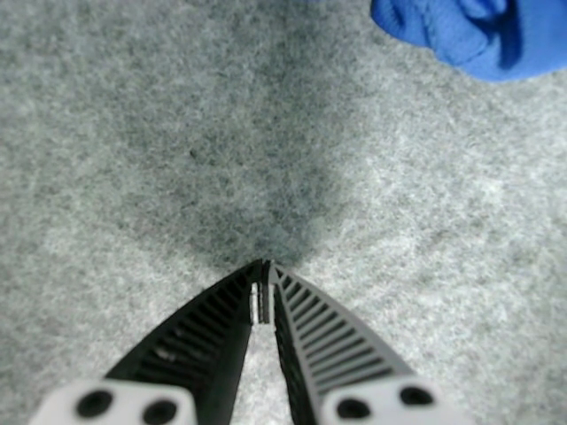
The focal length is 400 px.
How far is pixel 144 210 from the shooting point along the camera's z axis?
0.384ft

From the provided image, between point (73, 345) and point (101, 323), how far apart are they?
11mm

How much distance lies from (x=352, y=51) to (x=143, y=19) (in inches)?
2.24

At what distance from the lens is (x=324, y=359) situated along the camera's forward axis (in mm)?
86

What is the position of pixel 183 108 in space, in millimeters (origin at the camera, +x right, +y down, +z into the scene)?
(-26, -28, 112)

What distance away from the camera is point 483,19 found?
97 millimetres

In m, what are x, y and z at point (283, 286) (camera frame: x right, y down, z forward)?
(0.002, 0.022, 0.112)

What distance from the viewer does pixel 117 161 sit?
4.47 inches

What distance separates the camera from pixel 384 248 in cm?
12.6

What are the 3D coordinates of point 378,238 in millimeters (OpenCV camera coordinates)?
(31, 9, 125)

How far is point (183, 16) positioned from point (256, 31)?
0.77 inches

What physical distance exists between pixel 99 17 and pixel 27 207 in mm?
56

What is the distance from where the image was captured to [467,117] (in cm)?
11.9

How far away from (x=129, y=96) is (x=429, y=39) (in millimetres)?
79

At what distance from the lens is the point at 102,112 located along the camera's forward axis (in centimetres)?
11.1

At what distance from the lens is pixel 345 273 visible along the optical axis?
127 millimetres

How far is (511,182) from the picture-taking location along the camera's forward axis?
4.92 inches

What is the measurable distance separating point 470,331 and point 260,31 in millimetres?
116
